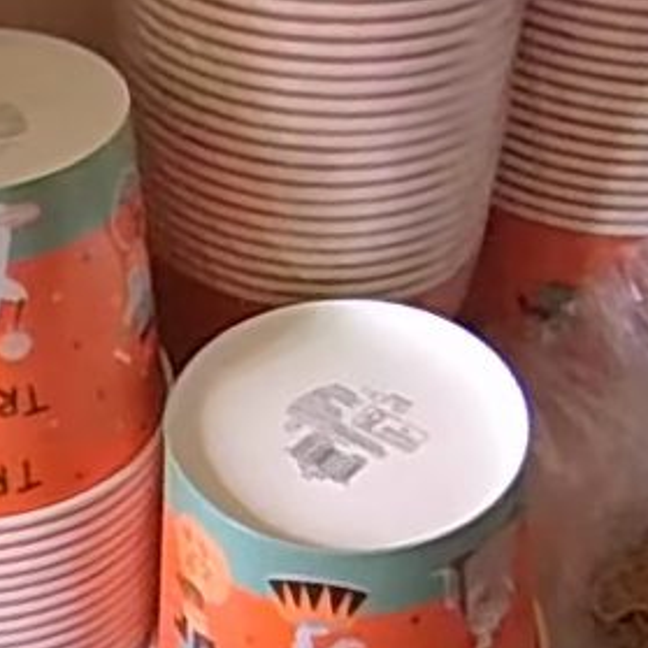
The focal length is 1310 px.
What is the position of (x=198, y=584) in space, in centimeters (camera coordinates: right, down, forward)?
(-4.6, 9.4, 48.0)

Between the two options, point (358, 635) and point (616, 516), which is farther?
point (616, 516)

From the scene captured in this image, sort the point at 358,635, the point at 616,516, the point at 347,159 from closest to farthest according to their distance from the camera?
the point at 358,635 < the point at 347,159 < the point at 616,516

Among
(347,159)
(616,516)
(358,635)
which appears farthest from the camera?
(616,516)

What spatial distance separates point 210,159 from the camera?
1.712ft

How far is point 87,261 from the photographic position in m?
0.46

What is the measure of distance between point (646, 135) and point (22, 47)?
0.907 feet

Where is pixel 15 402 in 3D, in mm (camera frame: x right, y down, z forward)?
(-110, 28, 462)

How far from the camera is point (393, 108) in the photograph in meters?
0.50

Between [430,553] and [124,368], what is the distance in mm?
132

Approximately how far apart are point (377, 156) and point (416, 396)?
0.09 m

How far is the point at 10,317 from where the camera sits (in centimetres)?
44.3

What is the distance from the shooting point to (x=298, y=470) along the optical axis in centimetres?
48.0

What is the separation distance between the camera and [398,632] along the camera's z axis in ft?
1.53

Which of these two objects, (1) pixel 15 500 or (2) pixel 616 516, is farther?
(2) pixel 616 516

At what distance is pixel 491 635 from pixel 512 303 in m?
0.21

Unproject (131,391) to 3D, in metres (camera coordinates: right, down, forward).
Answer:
(-0.074, 0.026, 0.500)

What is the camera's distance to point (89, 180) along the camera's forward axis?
1.500 feet

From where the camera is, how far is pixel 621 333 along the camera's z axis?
0.62m

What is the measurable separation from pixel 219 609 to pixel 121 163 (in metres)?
0.16

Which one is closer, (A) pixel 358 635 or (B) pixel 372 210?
(A) pixel 358 635

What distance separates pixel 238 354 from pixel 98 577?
10.6 centimetres

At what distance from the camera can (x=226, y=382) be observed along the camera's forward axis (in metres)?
0.51
